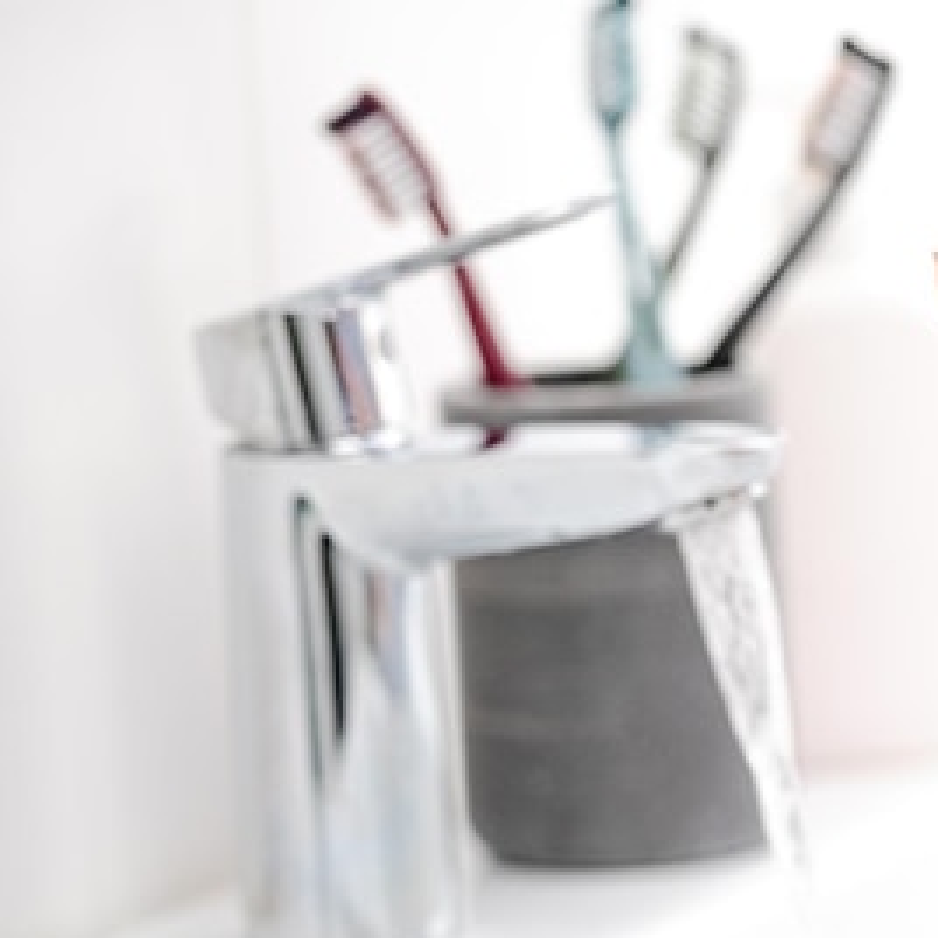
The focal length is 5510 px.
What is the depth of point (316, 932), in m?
1.117
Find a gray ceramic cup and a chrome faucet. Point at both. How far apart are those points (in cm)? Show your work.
Gray ceramic cup: pixel (596, 666), depth ~ 118.0 cm
Chrome faucet: pixel (386, 593), depth ~ 111.2 cm
Offset across the image ~ 4.0 cm
Depth offset = 118.0 - 111.2 = 6.8 cm
Straight-line distance = sqrt(offset across the image**2 + depth offset**2) = sqrt(4.0**2 + 6.8**2) = 7.9 cm
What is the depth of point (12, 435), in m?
1.119
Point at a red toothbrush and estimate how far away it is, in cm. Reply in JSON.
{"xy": [411, 194], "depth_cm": 116.8}
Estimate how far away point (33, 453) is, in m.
1.126
